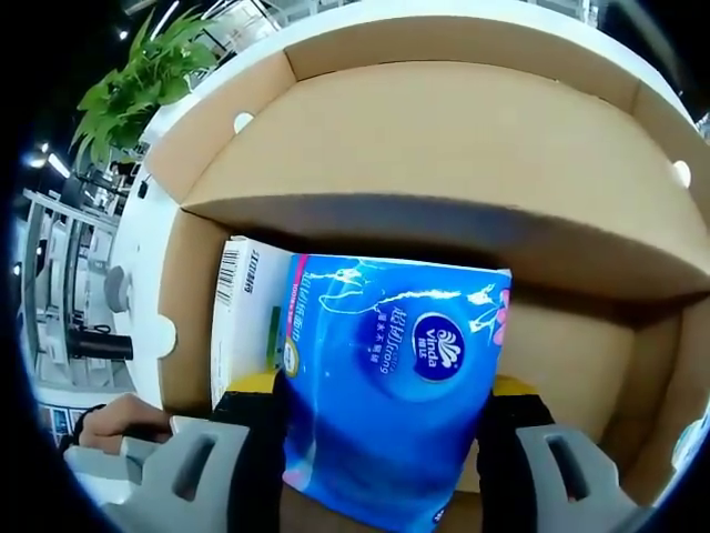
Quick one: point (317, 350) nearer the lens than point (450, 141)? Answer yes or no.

No.

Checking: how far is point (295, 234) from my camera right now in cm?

About 11.3 centimetres.

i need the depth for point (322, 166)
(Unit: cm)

About 7.3 centimetres.

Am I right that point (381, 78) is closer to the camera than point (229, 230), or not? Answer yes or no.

Yes.

